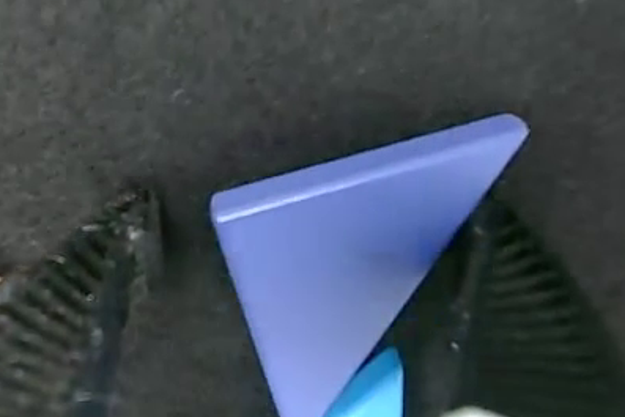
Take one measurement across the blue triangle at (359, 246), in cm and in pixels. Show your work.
Actual size ≈ 2.9 cm
Edge pixels: (268, 180), (416, 287)
Apparent size = √((416 - 268)² + (287 - 180)²) = 183 px
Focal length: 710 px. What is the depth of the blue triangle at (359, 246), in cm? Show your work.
Distance from the camera = focal length × actual size / apparent size = 710 × 2.9 / 183 = 11.3 cm
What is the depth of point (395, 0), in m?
0.11
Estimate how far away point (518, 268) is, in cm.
10.2
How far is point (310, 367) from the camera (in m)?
0.12
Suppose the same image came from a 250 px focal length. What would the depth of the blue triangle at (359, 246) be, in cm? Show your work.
Distance from the camera = focal length × actual size / apparent size = 250 × 2.9 / 183 = 4.0 cm
